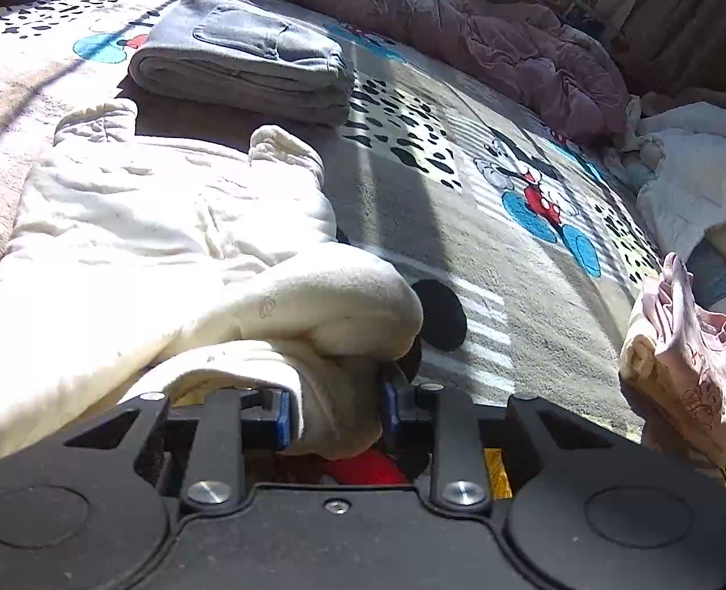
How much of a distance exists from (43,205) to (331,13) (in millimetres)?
955

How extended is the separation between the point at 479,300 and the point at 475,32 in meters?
1.023

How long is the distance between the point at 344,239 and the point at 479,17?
3.674 feet

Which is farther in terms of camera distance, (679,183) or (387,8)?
(387,8)

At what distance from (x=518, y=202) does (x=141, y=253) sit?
1.643 ft

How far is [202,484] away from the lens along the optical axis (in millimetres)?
61

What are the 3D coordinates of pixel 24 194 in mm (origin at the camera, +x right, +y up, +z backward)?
(-193, 55, -184)

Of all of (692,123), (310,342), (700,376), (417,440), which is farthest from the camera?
(692,123)

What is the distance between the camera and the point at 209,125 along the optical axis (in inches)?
14.35

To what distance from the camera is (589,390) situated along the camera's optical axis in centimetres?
35.1

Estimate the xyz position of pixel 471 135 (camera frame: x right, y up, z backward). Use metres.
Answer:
(0.182, 0.260, -0.658)

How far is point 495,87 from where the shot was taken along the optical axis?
103.0cm

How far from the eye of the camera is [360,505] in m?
0.060

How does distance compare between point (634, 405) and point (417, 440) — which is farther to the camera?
point (634, 405)

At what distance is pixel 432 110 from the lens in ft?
2.207

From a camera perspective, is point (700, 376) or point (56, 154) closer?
point (56, 154)

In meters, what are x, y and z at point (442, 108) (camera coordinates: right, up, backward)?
(0.144, 0.328, -0.701)

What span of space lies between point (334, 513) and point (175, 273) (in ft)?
0.504

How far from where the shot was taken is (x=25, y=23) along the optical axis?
0.368 m

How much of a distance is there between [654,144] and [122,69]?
4.091 feet

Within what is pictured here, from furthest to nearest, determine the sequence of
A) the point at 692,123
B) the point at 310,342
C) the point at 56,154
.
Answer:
the point at 692,123 → the point at 56,154 → the point at 310,342

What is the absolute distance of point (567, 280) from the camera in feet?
1.529

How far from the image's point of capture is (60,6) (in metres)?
0.442
